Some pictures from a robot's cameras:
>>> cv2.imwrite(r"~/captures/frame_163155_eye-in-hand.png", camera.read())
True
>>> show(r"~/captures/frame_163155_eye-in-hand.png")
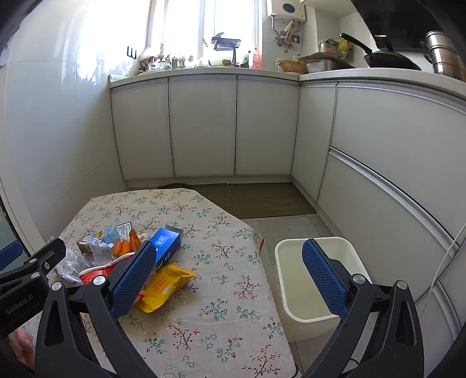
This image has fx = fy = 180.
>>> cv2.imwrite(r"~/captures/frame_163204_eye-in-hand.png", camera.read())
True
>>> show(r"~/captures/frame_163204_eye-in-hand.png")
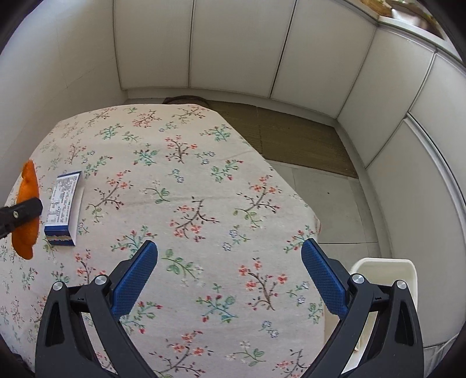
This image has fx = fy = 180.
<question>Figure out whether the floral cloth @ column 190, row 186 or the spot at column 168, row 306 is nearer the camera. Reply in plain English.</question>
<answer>It looks like the spot at column 168, row 306 is nearer.</answer>
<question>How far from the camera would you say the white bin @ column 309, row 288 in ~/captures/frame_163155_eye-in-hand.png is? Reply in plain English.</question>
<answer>Approximately 46.8 centimeters.</answer>
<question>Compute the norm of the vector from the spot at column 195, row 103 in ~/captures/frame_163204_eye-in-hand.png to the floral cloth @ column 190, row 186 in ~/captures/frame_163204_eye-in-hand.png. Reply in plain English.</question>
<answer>About 72.2 centimeters.</answer>
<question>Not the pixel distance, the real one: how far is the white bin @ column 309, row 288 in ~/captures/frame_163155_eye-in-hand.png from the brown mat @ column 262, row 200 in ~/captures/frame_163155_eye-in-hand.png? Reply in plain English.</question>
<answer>Just about 65.4 centimeters.</answer>
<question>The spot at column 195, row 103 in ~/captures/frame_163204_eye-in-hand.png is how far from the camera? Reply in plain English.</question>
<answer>Its depth is about 79.4 centimeters.</answer>
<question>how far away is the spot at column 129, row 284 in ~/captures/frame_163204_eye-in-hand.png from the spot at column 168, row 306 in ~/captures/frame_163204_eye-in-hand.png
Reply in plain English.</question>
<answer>Roughly 10.4 centimeters.</answer>
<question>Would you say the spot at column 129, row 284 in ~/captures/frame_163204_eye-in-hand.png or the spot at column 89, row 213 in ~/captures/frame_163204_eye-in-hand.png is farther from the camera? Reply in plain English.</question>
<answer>Probably the spot at column 89, row 213 in ~/captures/frame_163204_eye-in-hand.png.</answer>
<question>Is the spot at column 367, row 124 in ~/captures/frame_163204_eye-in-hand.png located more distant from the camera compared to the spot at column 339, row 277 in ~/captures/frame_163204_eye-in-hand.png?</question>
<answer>Yep</answer>
